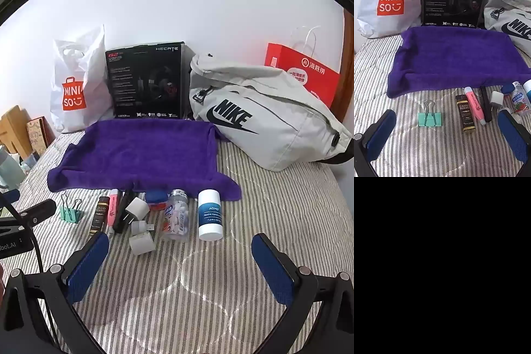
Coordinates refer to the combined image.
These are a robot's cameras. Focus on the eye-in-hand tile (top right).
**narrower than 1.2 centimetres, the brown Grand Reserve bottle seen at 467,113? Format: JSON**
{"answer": false}

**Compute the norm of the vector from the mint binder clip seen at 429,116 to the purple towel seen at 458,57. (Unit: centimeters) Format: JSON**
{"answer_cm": 18.3}

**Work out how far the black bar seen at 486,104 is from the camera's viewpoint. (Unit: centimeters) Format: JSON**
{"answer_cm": 22.5}

